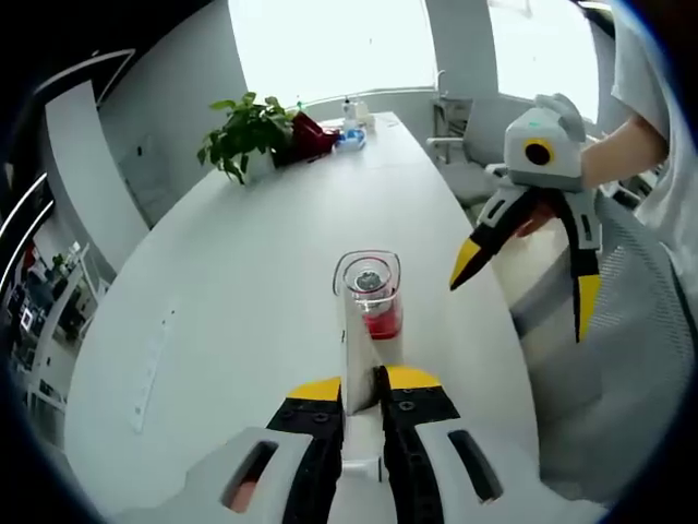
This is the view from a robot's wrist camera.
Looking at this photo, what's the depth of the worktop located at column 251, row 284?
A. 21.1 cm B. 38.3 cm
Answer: B.
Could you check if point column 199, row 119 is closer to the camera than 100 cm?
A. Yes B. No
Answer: B.
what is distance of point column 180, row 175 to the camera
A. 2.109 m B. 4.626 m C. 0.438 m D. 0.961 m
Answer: A.
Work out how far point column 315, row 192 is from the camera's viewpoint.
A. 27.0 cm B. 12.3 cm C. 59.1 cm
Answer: C.
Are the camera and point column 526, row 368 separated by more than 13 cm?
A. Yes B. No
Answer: A.
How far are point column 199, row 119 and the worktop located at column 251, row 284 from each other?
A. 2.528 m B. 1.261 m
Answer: A.
